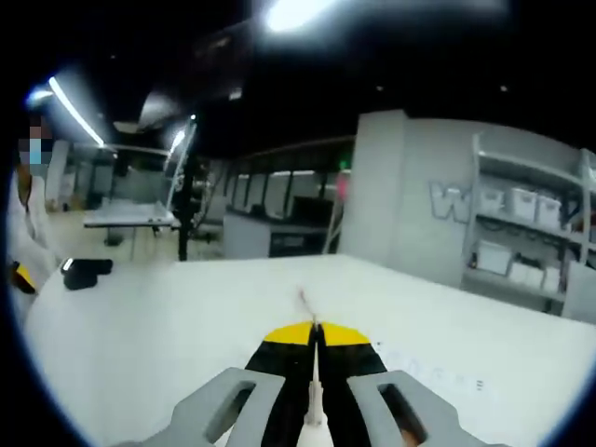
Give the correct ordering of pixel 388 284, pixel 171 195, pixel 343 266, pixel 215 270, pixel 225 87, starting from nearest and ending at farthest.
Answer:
pixel 225 87 → pixel 171 195 → pixel 215 270 → pixel 388 284 → pixel 343 266

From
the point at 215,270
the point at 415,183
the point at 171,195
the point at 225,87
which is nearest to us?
the point at 225,87

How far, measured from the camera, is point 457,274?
6.125 ft

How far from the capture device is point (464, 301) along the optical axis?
0.505m

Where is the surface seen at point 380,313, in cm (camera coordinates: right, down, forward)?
(16.0, 19.0, 40.8)

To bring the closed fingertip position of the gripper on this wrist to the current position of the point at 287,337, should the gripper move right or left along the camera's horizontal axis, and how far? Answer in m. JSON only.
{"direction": "left", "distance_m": 0.023}

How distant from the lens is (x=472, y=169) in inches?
69.66

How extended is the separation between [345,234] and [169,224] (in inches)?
95.41

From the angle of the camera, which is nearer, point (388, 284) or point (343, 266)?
point (388, 284)

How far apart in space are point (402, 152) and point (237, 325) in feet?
8.662

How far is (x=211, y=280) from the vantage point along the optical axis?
1.386ft

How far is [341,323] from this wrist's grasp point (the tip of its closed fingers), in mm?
257

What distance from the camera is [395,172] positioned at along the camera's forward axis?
7.508 feet

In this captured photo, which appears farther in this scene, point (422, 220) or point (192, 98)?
point (422, 220)

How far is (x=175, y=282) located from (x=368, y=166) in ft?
8.492

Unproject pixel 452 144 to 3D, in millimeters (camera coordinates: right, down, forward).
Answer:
(1855, -1139, 1924)

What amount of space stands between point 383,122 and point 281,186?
2331 mm

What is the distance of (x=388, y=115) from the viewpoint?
228.6cm

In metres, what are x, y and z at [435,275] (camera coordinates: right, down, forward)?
(1.543, 0.548, 2.063)

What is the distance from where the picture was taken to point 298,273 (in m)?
0.611

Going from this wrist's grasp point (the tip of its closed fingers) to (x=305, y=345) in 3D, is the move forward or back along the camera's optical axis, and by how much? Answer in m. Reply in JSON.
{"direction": "back", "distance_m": 0.050}

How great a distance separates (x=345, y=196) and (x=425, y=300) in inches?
89.48

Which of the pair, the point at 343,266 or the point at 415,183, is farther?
the point at 415,183

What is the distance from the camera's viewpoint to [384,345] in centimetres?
28.4

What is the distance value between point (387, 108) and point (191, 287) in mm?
3008

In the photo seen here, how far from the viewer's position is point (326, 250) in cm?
272.8

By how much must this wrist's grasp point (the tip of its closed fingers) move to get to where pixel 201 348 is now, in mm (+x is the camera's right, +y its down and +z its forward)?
(-160, 104, 74)
